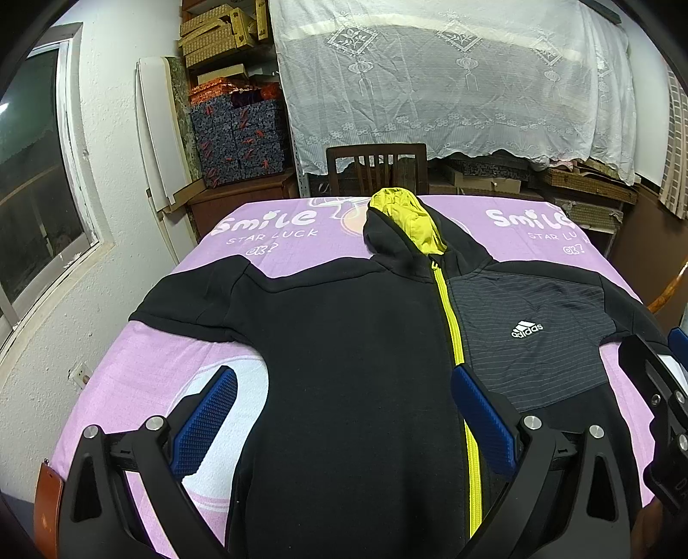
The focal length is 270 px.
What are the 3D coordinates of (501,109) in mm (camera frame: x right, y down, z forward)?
(635, -743, 736)

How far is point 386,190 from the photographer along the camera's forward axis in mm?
514

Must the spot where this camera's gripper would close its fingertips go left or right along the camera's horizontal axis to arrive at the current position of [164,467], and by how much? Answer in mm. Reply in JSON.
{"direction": "left", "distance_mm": 48}

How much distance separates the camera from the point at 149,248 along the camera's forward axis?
3.287 feet

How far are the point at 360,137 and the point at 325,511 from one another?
106.8cm

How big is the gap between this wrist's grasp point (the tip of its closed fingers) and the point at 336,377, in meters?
0.10

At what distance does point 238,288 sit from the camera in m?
0.30

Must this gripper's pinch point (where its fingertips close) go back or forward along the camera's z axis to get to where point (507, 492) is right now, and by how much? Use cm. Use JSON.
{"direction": "back", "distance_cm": 8.9}

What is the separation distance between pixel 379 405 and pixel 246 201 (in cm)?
117.4

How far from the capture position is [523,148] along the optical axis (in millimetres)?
810

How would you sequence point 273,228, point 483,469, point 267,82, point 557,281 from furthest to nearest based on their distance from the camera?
point 267,82 → point 273,228 → point 557,281 → point 483,469

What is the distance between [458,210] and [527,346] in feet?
1.18

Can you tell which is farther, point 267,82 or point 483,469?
point 267,82

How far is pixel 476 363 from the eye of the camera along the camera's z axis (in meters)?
0.22

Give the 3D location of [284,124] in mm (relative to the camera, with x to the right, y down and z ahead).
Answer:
(-285, -799, 1050)

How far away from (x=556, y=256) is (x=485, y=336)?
0.917ft

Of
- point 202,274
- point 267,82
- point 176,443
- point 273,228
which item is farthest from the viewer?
point 267,82

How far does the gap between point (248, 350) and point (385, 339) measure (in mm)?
142

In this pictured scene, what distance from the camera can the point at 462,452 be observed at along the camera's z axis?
159 millimetres

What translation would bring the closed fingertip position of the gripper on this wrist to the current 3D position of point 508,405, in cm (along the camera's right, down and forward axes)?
(6.0, 0.6, -5.5)

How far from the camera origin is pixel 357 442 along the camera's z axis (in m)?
0.18

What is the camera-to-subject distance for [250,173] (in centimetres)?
118.7

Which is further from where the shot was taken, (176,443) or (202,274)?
(202,274)

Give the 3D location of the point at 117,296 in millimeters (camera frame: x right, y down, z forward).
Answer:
(-1000, 14, 844)

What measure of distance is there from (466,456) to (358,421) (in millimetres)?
91

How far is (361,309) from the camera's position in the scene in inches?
11.46

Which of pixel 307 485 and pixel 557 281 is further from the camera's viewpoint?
pixel 557 281
